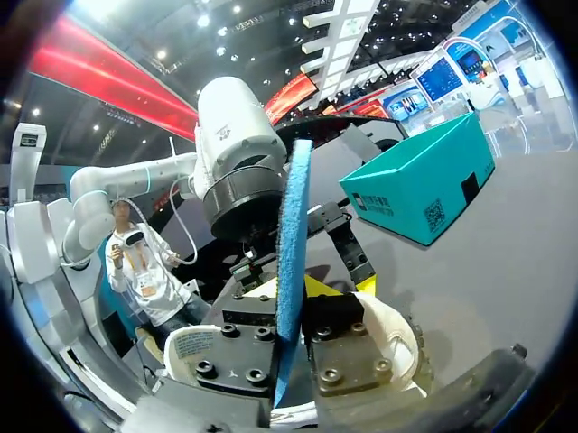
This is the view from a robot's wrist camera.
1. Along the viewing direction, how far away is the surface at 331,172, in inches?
98.8
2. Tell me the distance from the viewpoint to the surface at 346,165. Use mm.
2503
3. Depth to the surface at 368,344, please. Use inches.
2.1
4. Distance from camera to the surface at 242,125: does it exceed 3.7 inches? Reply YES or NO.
YES
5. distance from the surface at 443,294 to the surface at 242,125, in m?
0.309
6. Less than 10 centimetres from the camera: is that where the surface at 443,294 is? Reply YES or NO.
NO
